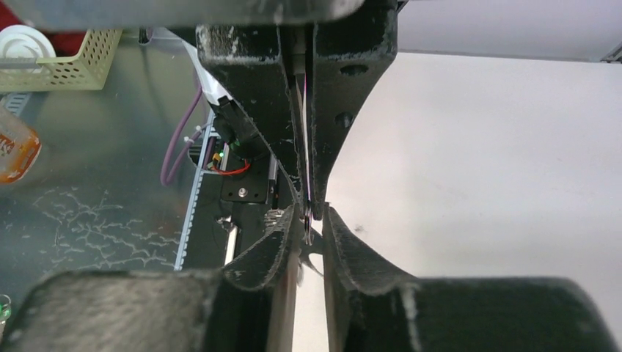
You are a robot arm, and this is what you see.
Prompt: I want to know how far the spot at pixel 549,94 is from the camera. Use centimeters.
Response: 60.8 cm.

Prompt: In terms of depth, which comes first from the camera: the spot at pixel 355,116 or the spot at pixel 35,127?
Response: The spot at pixel 355,116.

Prompt: Camera-to-spot at pixel 286,32 range? Use centimeters.
Response: 8.3 cm.

Prompt: Using depth, how far is the spot at pixel 238,221 from the spot at pixel 549,94? Use centimeters.
Response: 63.0 cm.

Prompt: i need the depth for the spot at pixel 488,52
Use centimeters.
Response: 70.7 cm.

